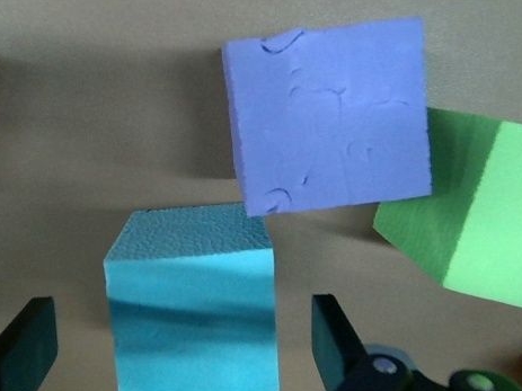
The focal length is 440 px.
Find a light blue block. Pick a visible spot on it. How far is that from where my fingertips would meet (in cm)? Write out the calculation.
Where the fingertips would meet: pixel (184, 302), depth ~ 16.4 cm
Light blue block: pixel (189, 270), depth ~ 14.9 cm
Ahead = object depth - fingertip depth = 14.9 - 16.4 = -1.5 cm
Right of the fingertips ~ 0.3 cm
Down from the fingertips ~ -1.6 cm
Total distance = sqrt(ahead**2 + right**2 + down**2) = sqrt((-1.5)**2 + 0.3**2 + (-1.6)**2) = 2.2 cm
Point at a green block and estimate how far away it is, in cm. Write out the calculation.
Position in the image: (489, 234)
Opposite edges: (467, 293), (506, 121)
Apparent size = sqrt((506 - 467)**2 + (293 - 121)**2) = 176 px
True size ~ 5.9 cm
Depth = focal length * true size / apparent size = 440 * 5.9 / 176 = 14.8 cm
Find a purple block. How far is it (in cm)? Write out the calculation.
Position in the image: (327, 103)
Opposite edges: (321, 30), (340, 205)
Apparent size = sqrt((340 - 321)**2 + (205 - 30)**2) = 176 px
True size ~ 5.7 cm
Depth = focal length * true size / apparent size = 440 * 5.7 / 176 = 14.2 cm
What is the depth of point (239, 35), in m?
0.194
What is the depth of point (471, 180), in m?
0.145
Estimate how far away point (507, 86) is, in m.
0.198
